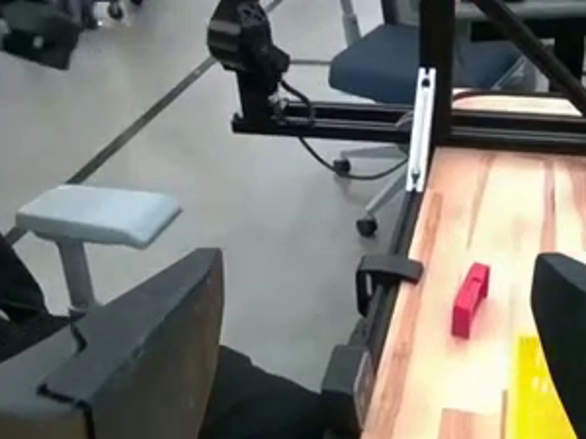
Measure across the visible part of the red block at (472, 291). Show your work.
True size ≈ 6.8 cm
Opposite edges: (455, 334), (484, 265)
Size in the image = √((484 − 455)² + (334 − 265)²) = 75 px
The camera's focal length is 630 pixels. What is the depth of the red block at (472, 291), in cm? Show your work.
Depth = focal length × true size ÷ size in the image = 630 × 6.8 ÷ 75 = 57.1 cm
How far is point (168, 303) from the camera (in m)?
0.08
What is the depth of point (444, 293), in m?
0.59
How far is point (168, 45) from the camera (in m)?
4.03
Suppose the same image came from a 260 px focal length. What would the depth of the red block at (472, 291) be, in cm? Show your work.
Depth = focal length × true size ÷ size in the image = 260 × 6.8 ÷ 75 = 23.6 cm
